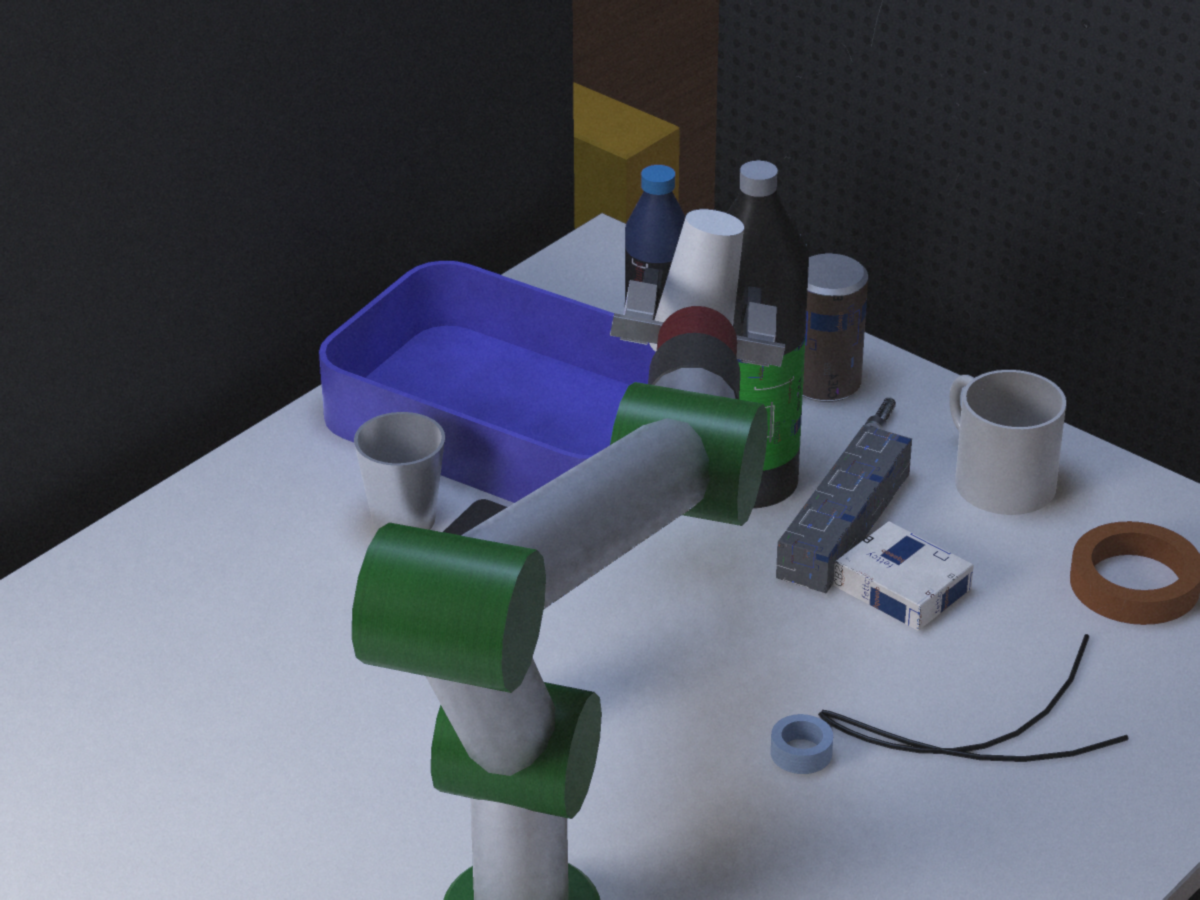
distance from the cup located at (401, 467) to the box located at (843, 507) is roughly 37cm
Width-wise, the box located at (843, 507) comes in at 6cm.
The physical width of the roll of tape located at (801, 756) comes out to 5cm.
